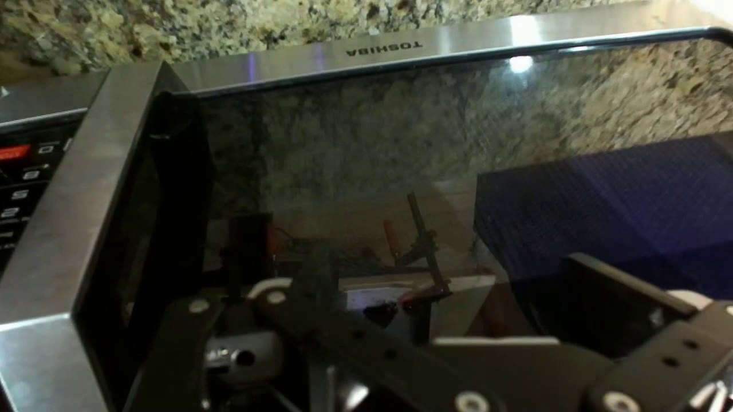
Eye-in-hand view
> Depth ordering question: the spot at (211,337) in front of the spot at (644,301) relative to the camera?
Yes.
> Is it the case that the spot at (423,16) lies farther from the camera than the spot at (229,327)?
Yes.
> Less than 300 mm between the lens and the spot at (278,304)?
Yes.
